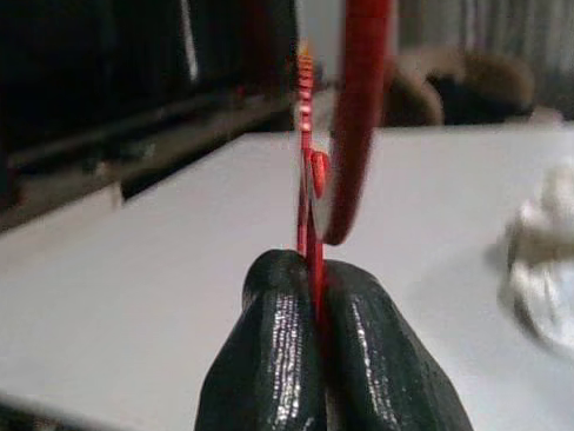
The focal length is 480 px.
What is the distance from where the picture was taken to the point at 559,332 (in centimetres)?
31.0

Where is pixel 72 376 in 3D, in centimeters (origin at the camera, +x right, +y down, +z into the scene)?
(-15.1, 11.3, 32.9)

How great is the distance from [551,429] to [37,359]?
34.1cm

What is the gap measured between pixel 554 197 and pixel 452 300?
10.1cm

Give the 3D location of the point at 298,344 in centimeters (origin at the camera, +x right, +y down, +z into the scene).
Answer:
(0.1, 1.8, 6.5)

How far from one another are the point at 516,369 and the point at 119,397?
0.248m

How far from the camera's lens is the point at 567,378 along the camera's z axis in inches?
10.81

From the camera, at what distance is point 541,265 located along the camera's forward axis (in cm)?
33.9

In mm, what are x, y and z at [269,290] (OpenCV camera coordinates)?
(-3, 12, 75)

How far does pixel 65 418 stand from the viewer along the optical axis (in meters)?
0.291

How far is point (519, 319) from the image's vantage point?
0.328m

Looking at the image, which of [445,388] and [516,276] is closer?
[445,388]

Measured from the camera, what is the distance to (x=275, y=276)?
0.079 metres

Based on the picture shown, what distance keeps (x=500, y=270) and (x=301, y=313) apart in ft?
1.186

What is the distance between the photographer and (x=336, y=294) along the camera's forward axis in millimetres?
77

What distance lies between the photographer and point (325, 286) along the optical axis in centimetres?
8.1

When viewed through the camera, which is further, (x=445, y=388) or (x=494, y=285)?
(x=494, y=285)

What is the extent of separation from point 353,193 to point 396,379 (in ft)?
0.082

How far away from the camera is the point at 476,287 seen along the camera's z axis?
0.369 meters
